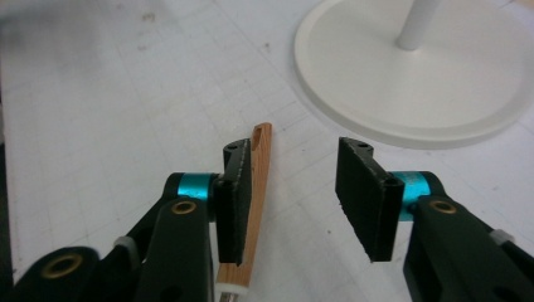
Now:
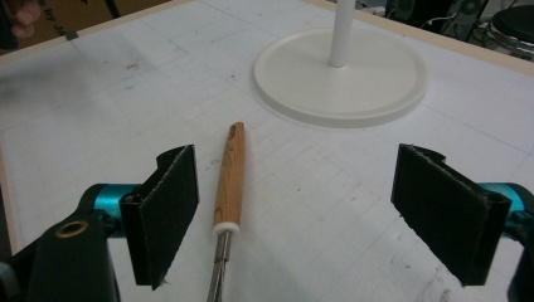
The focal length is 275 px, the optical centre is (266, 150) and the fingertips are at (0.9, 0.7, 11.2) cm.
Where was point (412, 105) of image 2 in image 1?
[504, 126]
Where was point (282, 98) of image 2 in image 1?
[326, 92]
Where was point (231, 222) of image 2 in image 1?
[237, 285]
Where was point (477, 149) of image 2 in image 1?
out of view
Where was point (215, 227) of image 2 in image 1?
[218, 287]
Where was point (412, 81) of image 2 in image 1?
[512, 86]
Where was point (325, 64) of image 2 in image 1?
[391, 44]
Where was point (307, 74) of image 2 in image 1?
[365, 57]
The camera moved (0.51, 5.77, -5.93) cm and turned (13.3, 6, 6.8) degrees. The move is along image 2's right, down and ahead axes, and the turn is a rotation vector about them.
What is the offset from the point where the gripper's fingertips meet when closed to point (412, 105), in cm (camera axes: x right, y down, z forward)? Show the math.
Match in image 1: (504, 126)
Lens distortion: small
Corrected for the turn = (504, 126) rotated by (-13.3, -6, -6.8) degrees = (456, 165)
Parallax in y = 165 − 105 = 60 px
Pixels from centre = 165 − 150 = 15 px
Depth = (focal length × move down − pixels from centre × move ahead) / parallax = (275 × 5.77 − 15 × (-5.93)) / 60 = (1586.75 − (-88.95)) / 60 = 1675.7 / 60 = 27.9 cm
Right of the camera ≈ 14.9 cm
Down from the camera ≈ -4.7 cm
From the fingertips = (right, down, depth) − fingertips = (14.9, -4.7, 27.9) − (0.9, 0.7, 11.2) = (14.0, -5.4, 16.7) cm
Would closing now pinch that exact spot? no
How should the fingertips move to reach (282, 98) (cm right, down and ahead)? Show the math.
Match in image 1: (326, 92)
Lens distortion: small
Corrected for the turn = (326, 92) rotated by (-13.3, -6, -6.8) degrees = (292, 152)
Parallax in y = 152 − 98 = 54 px
Pixels from centre = 152 − 150 = 2 px
Depth = (focal length × move down − pixels from centre × move ahead) / parallax = (275 × 5.77 − 2 × (-5.93)) / 54 = (1586.75 − (-11.86)) / 54 = 1598.61 / 54 = 29.6 cm
Right of the camera = (x − centre x) × depth / focal length = (282 − 266) × 29.6 / 275 = 1.7 cm
Down from the camera = (y − centre y) × depth / focal length = (98 − 150) × 29.6 / 275 = -5.6 cm
From the fingertips = (right, down, depth) − fingertips = (1.7, -5.6, 29.6) − (0.9, 0.7, 11.2) = (0.8, -6.3, 18.4) cm
Would closing now pinch that exact spot? no
